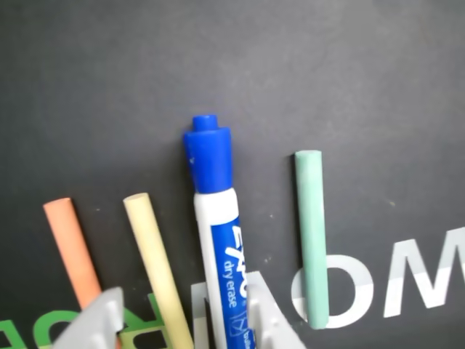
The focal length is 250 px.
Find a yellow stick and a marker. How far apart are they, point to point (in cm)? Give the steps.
Yellow stick: at (138, 205), depth: about 10.1 cm
Marker: at (207, 145), depth: about 8.6 cm
Gap in the image plane: about 3.6 cm
Depth gap = 10.1 - 8.6 = 1.5 cm
Total distance = sqrt(gap in the image plane^2 + depth gap^2) = sqrt(3.6^2 + 1.5^2) = 3.9 cm
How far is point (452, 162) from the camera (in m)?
0.104
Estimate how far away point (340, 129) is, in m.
0.101
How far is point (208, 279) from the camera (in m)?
0.101
